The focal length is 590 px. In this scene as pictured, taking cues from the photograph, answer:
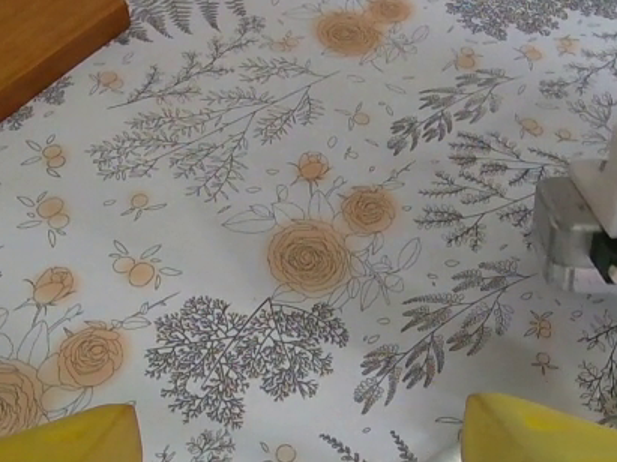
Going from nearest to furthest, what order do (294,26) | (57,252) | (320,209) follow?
(57,252) → (320,209) → (294,26)

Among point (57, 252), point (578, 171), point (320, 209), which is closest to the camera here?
point (578, 171)

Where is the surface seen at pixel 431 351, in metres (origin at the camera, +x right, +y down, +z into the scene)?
(0.053, 0.052, 0.257)

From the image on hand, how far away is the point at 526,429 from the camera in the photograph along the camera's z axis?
0.259 ft

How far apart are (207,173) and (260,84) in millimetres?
73

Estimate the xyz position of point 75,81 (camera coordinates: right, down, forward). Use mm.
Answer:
(-135, -87, 333)

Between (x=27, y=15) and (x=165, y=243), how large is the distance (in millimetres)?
177

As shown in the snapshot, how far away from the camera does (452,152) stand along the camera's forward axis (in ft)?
1.066

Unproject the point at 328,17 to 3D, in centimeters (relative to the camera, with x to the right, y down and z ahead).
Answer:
(1.3, -14.2, 38.5)

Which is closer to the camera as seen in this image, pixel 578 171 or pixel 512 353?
pixel 578 171

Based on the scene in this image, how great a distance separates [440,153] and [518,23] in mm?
143

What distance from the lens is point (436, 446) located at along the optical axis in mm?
235

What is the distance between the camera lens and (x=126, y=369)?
0.791 ft

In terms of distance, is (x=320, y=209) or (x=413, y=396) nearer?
(x=413, y=396)

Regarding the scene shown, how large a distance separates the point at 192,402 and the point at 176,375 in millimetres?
14

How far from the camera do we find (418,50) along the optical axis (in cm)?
37.3

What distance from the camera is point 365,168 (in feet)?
1.026

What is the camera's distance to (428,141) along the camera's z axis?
328 millimetres

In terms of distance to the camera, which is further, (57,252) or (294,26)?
(294,26)

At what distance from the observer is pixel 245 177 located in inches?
11.93

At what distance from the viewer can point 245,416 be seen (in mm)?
235

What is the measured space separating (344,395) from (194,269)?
8.8cm

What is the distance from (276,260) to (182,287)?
0.045 m
